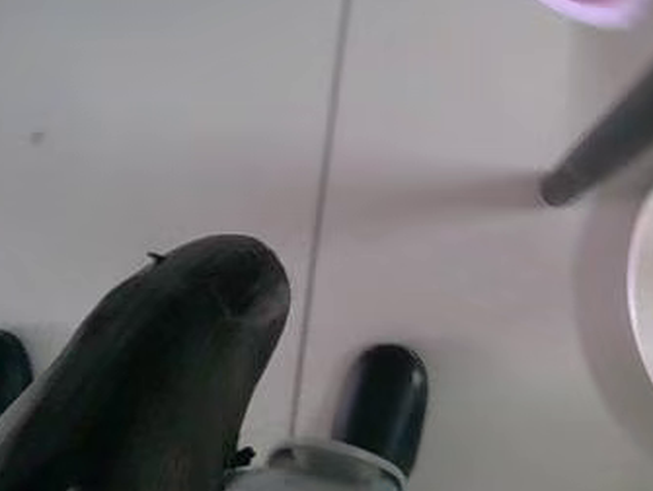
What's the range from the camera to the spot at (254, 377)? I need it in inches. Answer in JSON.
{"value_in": 4.0}

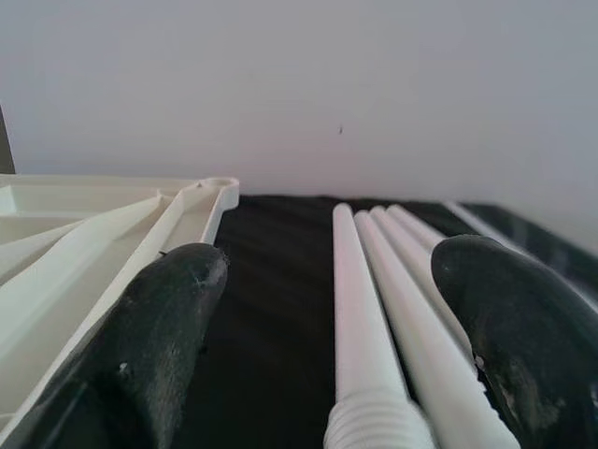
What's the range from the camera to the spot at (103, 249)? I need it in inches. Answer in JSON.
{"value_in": 14.6}

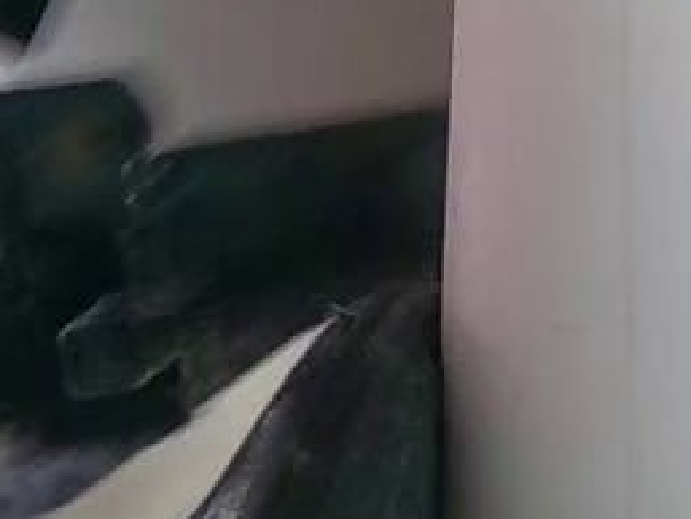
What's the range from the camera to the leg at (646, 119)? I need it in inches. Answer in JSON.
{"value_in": 2.8}

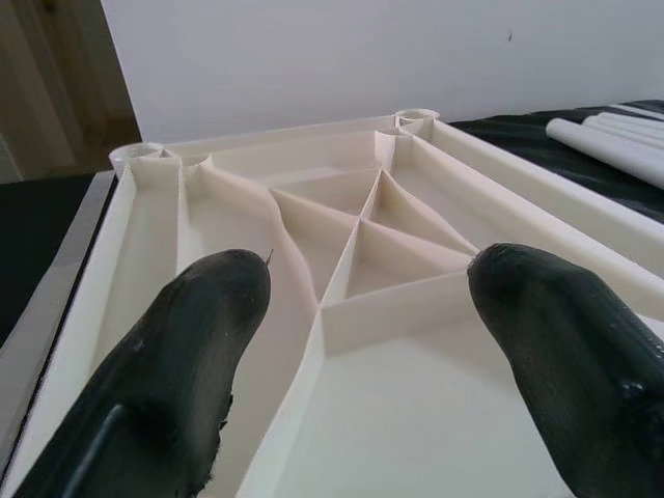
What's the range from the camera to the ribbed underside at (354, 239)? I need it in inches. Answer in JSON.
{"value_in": 10.7}

